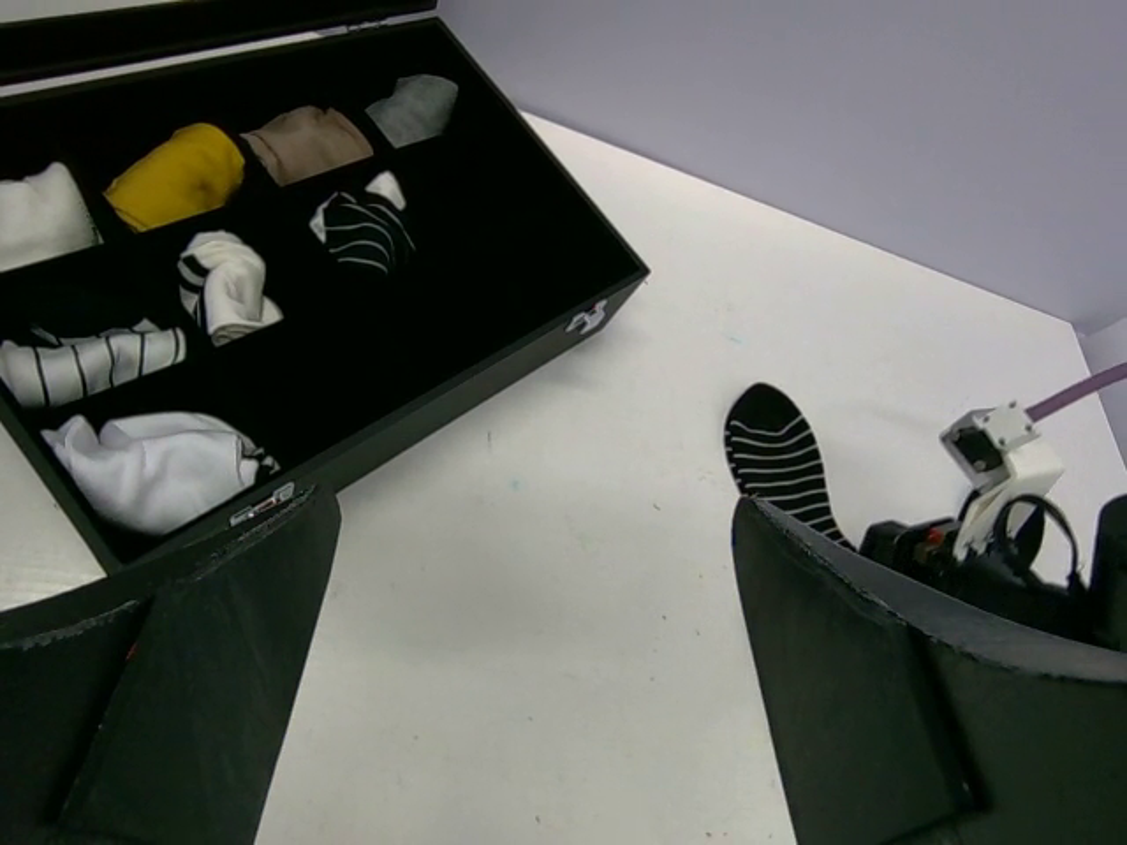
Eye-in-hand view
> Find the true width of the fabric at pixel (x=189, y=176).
The width of the fabric at pixel (x=189, y=176) is 42 mm.
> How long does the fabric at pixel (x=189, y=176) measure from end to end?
In the real world, the longest dimension of the fabric at pixel (x=189, y=176) is about 77 mm.
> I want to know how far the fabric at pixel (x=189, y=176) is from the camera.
As far as I can tell, the fabric at pixel (x=189, y=176) is 389 mm from the camera.
